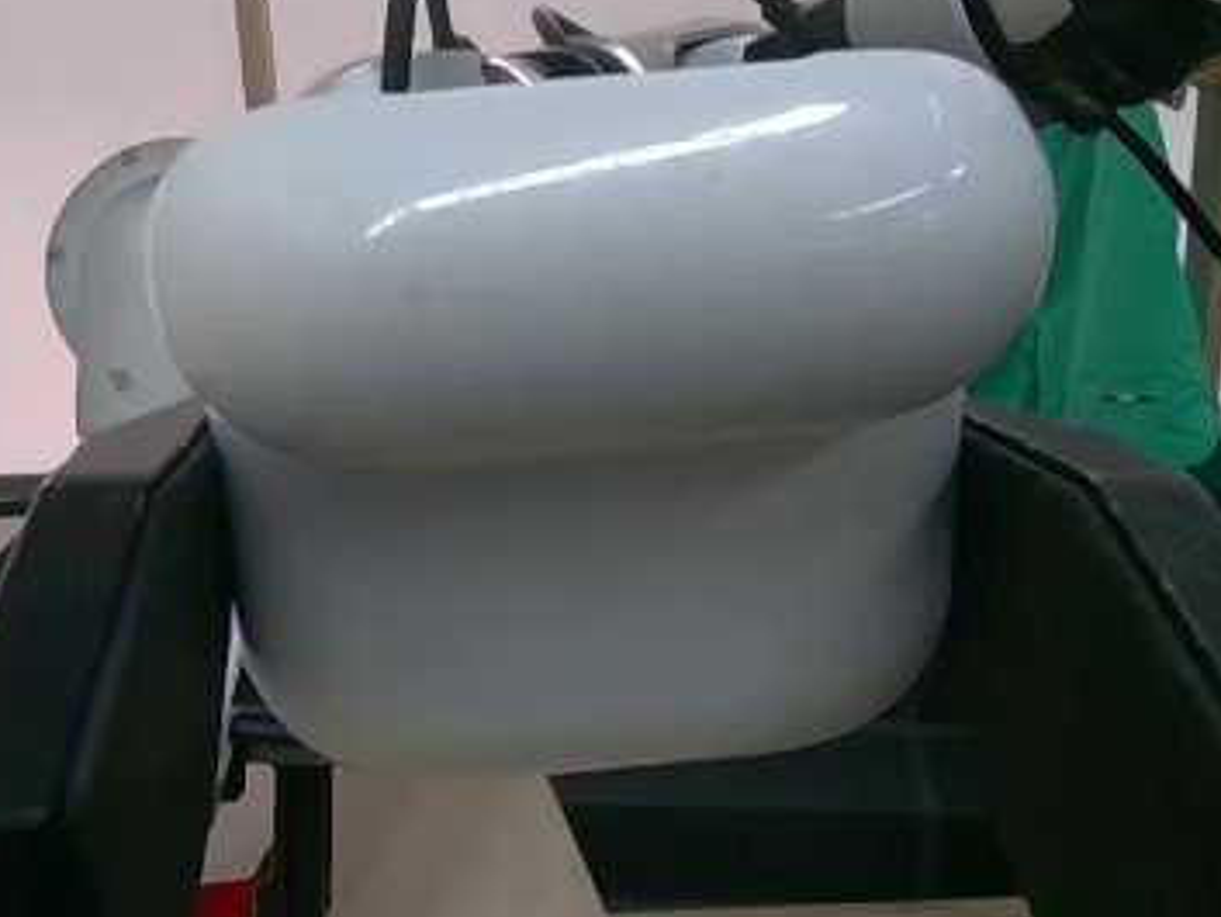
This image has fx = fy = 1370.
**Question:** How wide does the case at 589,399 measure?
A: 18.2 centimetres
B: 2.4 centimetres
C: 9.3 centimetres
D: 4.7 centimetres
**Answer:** D

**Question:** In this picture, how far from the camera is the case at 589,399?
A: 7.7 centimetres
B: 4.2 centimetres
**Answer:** A

